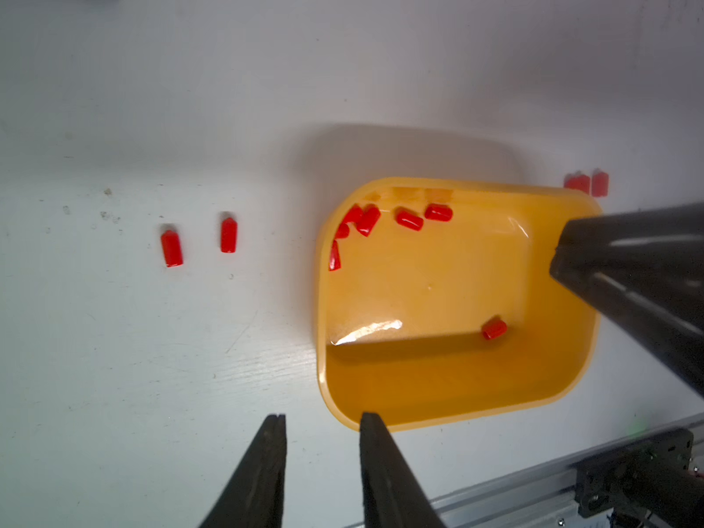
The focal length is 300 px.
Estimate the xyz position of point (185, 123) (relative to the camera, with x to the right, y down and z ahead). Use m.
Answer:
(-0.118, -0.093, 0.197)

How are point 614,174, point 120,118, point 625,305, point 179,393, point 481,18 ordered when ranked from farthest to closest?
point 614,174
point 481,18
point 179,393
point 120,118
point 625,305

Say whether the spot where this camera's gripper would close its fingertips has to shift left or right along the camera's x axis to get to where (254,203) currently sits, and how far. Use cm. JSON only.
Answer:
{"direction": "left", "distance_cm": 6.7}

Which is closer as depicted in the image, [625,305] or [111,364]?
[625,305]

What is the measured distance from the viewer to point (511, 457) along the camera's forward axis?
357 millimetres

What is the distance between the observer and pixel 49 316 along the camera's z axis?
0.185 m

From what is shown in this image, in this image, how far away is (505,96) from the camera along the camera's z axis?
285mm

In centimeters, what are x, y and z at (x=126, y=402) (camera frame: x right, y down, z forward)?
(-17.0, 9.8, 20.9)

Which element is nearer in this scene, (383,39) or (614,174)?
(383,39)

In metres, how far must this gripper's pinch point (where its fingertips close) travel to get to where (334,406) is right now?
0.106

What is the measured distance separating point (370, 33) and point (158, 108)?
169 millimetres

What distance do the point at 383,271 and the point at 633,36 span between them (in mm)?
351

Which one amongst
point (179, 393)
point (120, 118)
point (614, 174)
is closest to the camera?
point (120, 118)

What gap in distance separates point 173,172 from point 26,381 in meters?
0.169

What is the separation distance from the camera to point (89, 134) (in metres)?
0.179

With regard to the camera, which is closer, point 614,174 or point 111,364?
point 111,364

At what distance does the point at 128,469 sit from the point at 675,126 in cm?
63.4

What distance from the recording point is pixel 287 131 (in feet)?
0.728

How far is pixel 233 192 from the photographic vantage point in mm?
215

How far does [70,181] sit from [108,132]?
39 mm

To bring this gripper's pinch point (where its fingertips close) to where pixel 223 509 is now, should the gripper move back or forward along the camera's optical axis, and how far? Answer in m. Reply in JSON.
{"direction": "back", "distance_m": 0.037}

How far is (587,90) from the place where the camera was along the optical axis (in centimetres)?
31.7

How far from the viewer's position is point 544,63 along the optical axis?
0.967ft

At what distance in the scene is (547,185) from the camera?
0.316 m

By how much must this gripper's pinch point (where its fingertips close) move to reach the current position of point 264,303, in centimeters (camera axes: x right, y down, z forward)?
(-6.3, -2.0, 13.9)

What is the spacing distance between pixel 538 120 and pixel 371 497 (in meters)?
0.341

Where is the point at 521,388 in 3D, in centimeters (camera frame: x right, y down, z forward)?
(14.2, 9.9, 26.6)
